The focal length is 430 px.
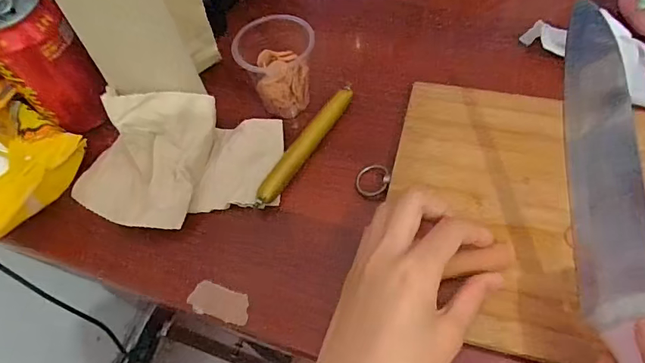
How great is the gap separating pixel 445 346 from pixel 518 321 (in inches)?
2.65

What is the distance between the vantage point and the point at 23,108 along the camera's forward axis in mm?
362

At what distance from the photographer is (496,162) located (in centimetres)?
32.2

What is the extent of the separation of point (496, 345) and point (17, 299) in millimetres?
713

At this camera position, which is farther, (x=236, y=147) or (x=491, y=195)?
(x=236, y=147)

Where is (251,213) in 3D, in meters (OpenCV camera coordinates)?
(-0.055, 0.025, 0.333)

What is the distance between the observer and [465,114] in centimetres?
35.2

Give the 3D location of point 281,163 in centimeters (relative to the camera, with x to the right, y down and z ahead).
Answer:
(-3.2, -1.4, 33.6)

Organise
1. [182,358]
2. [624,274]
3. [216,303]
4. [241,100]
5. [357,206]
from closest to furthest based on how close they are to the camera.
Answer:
1. [624,274]
2. [216,303]
3. [357,206]
4. [241,100]
5. [182,358]

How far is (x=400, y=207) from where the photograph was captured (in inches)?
9.67

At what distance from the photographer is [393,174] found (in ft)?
1.06

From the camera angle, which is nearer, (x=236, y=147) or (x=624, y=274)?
(x=624, y=274)

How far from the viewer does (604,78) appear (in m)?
0.23

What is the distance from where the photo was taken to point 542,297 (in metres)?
0.27

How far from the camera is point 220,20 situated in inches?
17.17

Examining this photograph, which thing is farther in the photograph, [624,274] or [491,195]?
[491,195]

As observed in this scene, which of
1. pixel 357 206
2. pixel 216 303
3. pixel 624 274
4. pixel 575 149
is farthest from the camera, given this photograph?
pixel 357 206

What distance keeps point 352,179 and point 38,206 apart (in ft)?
0.80

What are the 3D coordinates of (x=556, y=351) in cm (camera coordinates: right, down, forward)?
(13.8, 10.0, 25.1)

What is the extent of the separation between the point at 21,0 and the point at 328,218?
27.2 centimetres

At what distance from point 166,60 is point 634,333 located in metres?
0.33

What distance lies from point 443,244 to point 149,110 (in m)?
0.24

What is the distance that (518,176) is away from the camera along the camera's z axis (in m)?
0.31
